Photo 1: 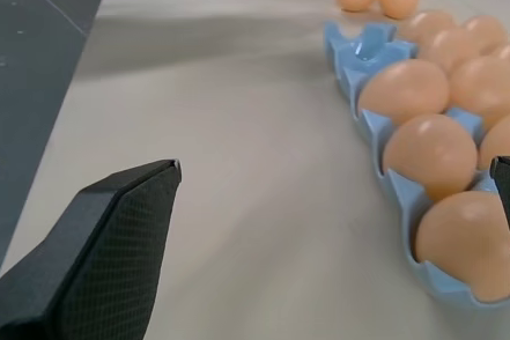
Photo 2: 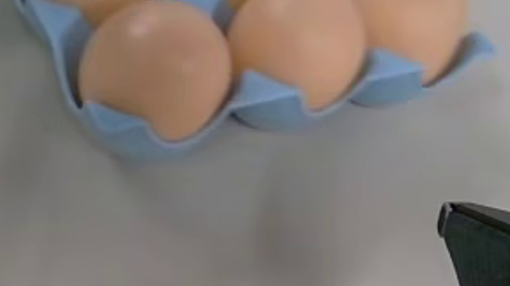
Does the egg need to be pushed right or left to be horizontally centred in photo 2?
right

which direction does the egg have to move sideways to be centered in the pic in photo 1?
left

